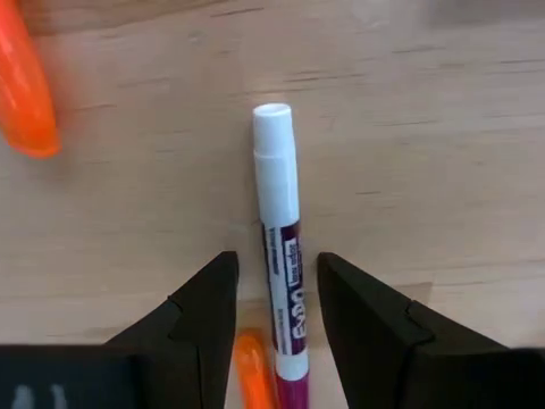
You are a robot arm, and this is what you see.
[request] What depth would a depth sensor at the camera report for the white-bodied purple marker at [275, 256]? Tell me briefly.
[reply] Its depth is about 95 mm.
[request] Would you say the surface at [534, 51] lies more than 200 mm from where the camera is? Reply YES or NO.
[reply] NO
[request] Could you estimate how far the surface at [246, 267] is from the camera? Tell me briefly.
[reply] 106 mm, roughly.
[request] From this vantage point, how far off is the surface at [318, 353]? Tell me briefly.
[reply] The surface at [318, 353] sits about 130 mm away.
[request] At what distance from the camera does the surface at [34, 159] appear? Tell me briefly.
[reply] 83 mm, roughly.
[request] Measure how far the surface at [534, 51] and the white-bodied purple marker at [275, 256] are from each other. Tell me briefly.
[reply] 73 mm
